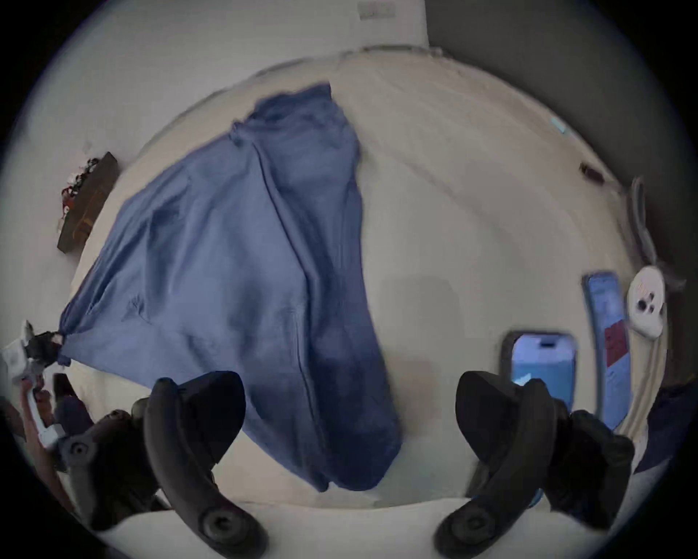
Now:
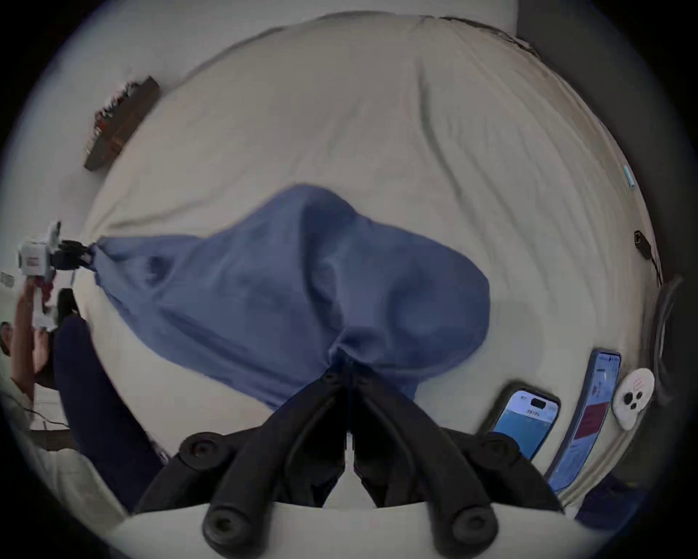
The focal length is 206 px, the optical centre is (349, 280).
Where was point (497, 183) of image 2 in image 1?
[428, 172]
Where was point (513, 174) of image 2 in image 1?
[441, 159]
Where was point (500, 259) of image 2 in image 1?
[449, 230]
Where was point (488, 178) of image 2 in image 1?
[418, 170]
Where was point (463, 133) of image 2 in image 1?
[389, 142]
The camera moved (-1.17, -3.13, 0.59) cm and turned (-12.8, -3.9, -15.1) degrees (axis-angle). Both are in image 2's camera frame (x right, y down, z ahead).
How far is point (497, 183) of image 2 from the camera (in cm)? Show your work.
Same point in image 1: (428, 172)
Lens distortion: too large to triangulate
Depth by eye ≈ 13.7 cm
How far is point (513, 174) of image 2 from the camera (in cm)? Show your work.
Same point in image 1: (441, 159)
Lens distortion: too large to triangulate
Depth by eye ≈ 13.6 cm
